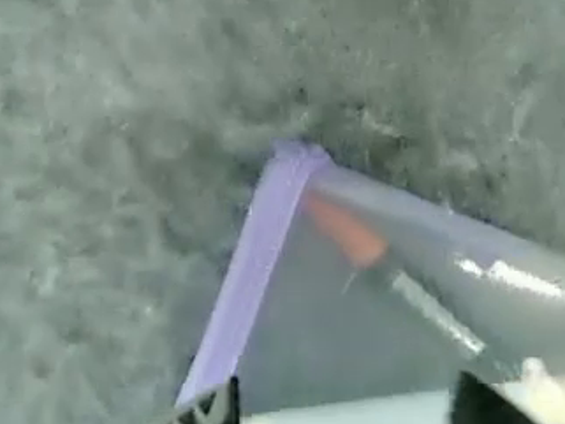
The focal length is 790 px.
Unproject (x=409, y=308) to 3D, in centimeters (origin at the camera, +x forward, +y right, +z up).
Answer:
(20.3, 3.3, -2.5)

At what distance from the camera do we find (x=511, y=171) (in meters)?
0.209

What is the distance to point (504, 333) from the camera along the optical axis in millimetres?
204

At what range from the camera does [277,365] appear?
0.656ft

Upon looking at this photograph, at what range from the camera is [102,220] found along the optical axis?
0.201 metres

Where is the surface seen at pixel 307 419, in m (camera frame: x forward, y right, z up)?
(0.198, 0.006, -0.053)

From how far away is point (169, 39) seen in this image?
0.207 meters

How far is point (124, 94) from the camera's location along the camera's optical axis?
0.204 metres

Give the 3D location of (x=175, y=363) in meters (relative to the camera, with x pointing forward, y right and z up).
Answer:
(0.198, -0.027, -0.038)

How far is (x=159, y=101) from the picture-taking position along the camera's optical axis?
0.205 metres

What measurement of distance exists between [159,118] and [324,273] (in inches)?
2.26

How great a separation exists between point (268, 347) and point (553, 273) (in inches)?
3.05

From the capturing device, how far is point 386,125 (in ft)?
0.683

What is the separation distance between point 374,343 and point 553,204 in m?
0.060

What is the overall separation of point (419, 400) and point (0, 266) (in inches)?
4.35

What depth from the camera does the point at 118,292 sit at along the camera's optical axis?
199 millimetres

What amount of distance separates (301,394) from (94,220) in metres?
0.068

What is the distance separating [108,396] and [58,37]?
9.1 cm
